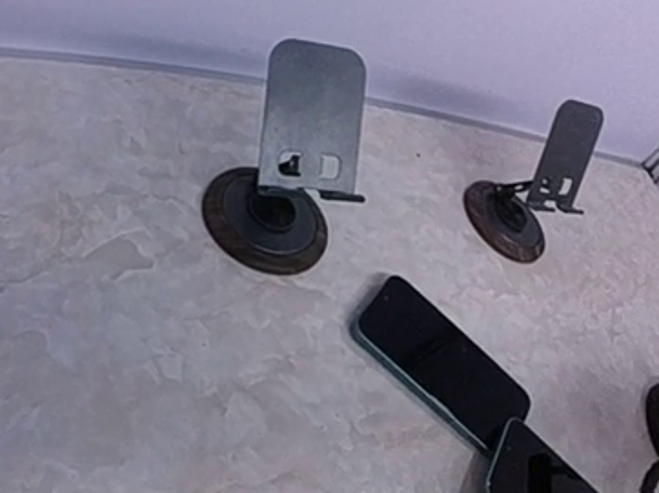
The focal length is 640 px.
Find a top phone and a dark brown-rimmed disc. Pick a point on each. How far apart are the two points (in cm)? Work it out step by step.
Top phone: pixel (399, 328), depth ~ 43.4 cm
Dark brown-rimmed disc: pixel (277, 233), depth ~ 44.2 cm
Gap in the image plane ~ 10.6 cm
Depth gap = 44.2 - 43.4 = 0.8 cm
Straight-line distance = sqrt(gap in the image plane**2 + depth gap**2) = sqrt(10.6**2 + 0.8**2) = 10.6 cm
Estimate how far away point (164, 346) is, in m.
0.37
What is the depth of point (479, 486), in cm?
39.4
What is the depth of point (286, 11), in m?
0.53
